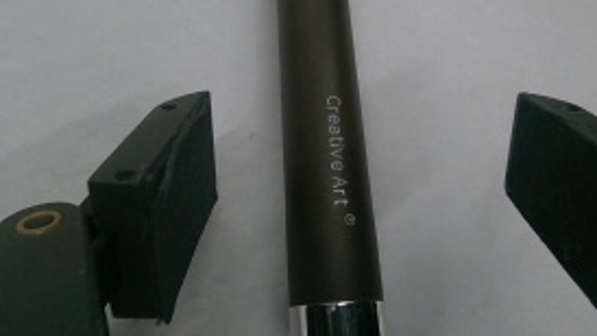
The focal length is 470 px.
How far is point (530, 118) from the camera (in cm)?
9.1
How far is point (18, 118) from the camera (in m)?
0.106
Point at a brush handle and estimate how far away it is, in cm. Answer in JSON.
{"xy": [334, 273], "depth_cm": 9.3}
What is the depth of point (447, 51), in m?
0.144
